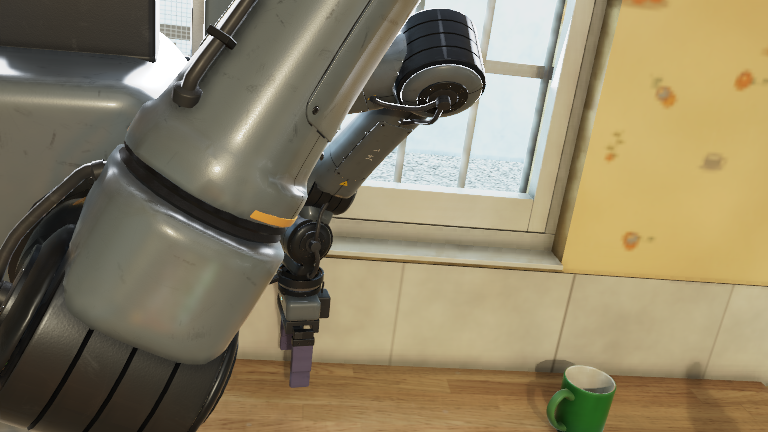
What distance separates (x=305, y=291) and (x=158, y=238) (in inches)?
27.20

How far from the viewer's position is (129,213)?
0.923 feet

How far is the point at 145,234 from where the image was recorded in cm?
28.1

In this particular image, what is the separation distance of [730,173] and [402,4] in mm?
982

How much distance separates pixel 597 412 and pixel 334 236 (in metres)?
0.50

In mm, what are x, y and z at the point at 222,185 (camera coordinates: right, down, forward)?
(-70, -13, 290)

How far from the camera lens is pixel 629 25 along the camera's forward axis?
1.02 meters

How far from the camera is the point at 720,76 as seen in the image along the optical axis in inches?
41.75

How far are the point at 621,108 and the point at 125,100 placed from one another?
86.3cm

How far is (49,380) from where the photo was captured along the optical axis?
0.948 ft

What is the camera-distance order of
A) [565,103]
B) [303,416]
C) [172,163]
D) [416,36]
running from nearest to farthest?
[172,163]
[416,36]
[303,416]
[565,103]

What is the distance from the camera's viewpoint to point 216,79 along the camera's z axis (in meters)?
0.29

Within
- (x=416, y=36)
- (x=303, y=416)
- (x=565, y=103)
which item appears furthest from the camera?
(x=565, y=103)

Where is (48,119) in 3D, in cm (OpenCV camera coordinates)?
(-18.9, -5.4, 37.6)

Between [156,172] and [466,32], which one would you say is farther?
[466,32]

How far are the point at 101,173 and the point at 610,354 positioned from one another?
1100mm

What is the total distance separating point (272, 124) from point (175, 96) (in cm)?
4.3

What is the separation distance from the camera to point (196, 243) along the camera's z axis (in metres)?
0.29

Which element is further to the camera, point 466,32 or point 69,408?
point 466,32

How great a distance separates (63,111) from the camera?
1.237 ft

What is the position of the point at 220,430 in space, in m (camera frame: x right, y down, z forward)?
(-0.237, 0.312, 0.971)

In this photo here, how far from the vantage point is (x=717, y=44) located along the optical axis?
40.99 inches

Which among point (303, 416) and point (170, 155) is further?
point (303, 416)
